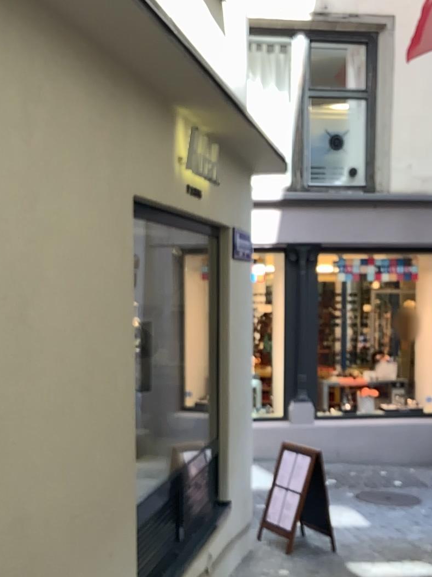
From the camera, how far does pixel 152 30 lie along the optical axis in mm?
3063

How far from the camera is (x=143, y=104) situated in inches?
157

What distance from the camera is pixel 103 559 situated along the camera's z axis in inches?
136

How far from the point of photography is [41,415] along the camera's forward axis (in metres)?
2.85

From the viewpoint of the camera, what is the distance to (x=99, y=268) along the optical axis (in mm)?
3358

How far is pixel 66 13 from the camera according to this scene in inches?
115

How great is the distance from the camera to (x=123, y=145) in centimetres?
370

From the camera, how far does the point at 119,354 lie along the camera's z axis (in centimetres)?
346
